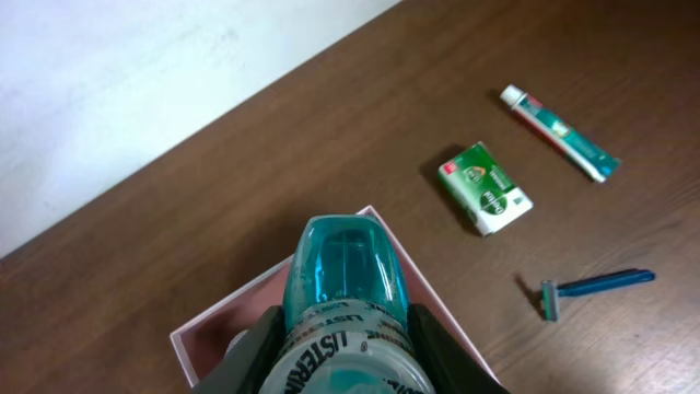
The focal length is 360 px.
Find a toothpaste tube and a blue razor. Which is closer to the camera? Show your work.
Toothpaste tube: pixel (596, 162), depth ~ 38.4 cm
Blue razor: pixel (626, 278), depth ~ 34.8 cm
Depths: 34.8 < 38.4
Closer to the camera: blue razor
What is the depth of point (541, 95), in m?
0.428
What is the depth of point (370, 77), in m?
0.454
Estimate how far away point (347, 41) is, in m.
0.474
